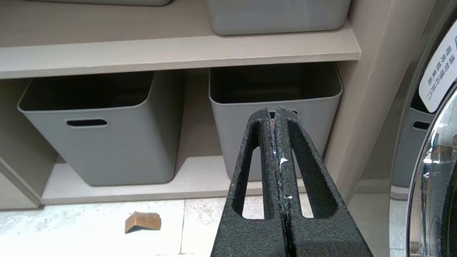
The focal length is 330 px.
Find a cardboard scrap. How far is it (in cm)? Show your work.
Location: (141, 221)
Endpoints: (125, 223), (160, 219)
Size in the image = √((160 - 125)² + (223 - 219)²) = 35 px
Physical size ≈ 8.7 cm
Depth = focal length × physical size / size in the image = 330 × 8.7 / 35 = 82.0 cm
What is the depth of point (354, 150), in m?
0.63
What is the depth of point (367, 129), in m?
0.58
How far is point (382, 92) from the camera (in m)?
0.51
